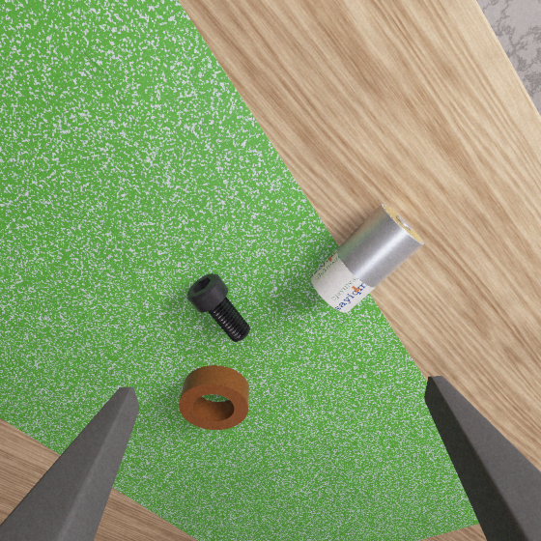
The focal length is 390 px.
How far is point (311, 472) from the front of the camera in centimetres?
38.0

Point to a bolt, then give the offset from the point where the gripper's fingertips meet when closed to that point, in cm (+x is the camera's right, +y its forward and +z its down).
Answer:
[218,305], offset (-3.7, 10.9, -2.1)

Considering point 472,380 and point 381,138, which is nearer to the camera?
point 381,138

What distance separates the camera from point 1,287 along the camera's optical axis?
0.861 ft

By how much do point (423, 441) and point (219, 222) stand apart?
279mm

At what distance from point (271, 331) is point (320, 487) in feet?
0.702

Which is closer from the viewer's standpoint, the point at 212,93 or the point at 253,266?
the point at 212,93

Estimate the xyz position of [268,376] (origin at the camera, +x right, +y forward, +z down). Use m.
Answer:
(-0.002, 0.308, 0.084)

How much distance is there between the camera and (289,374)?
1.007 ft

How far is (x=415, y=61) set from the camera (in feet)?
0.629

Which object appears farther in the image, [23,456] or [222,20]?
[23,456]

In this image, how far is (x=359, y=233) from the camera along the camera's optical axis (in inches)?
8.64

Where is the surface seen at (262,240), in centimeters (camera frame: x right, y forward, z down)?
(-0.5, 24.3, -1.9)

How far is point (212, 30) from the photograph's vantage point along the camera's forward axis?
0.185 m

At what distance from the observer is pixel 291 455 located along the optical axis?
0.365m

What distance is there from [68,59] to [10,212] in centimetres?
9.9

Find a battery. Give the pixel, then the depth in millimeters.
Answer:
(365,259), 215 millimeters

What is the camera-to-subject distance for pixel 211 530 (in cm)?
44.2

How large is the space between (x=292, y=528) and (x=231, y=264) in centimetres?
35.6
